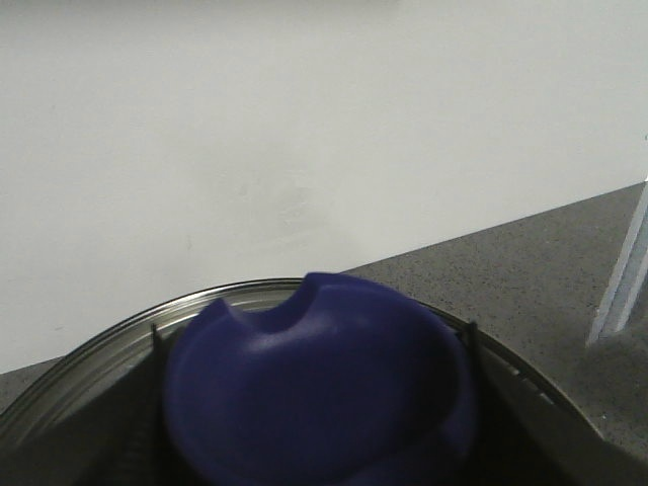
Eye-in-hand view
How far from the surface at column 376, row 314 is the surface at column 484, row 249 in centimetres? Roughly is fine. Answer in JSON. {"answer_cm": 43}
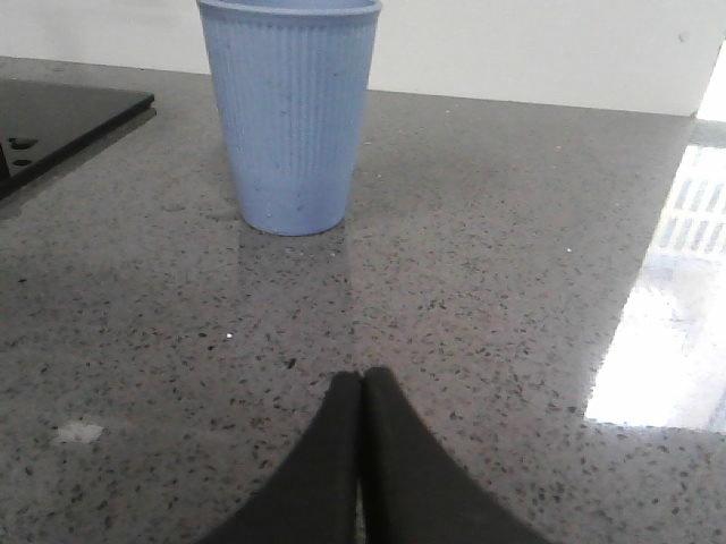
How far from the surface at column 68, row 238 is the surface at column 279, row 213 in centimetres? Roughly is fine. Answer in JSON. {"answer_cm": 10}
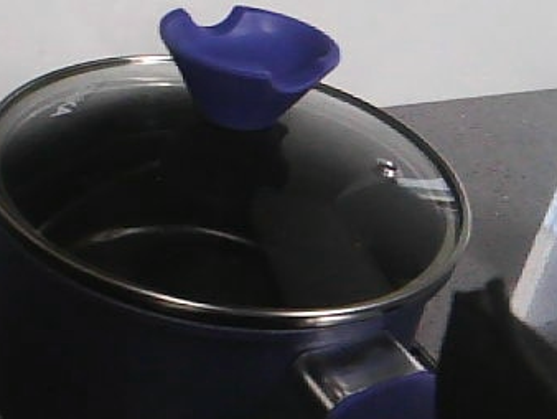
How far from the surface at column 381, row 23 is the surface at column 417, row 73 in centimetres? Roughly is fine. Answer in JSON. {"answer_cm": 7}
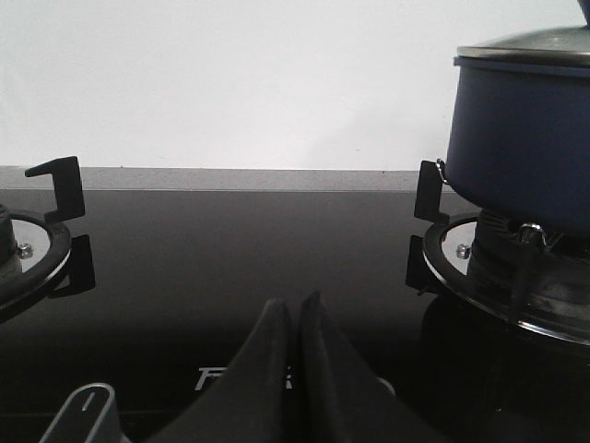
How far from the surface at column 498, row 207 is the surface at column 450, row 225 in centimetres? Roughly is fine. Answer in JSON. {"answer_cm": 12}
